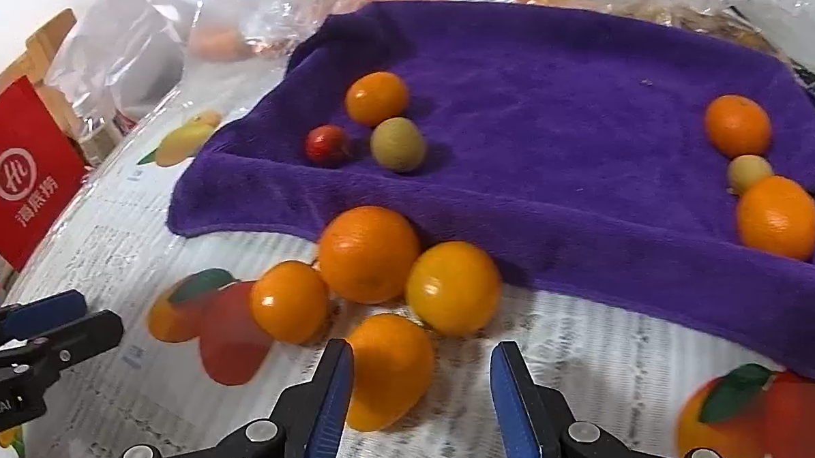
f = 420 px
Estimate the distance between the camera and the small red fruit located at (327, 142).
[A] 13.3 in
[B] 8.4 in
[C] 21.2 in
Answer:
B
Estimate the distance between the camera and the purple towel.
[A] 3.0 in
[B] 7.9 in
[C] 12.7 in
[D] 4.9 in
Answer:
B
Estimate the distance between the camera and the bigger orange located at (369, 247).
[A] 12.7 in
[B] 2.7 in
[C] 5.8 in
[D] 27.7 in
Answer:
C
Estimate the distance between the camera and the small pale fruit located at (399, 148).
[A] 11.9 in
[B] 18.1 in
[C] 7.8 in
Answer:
C
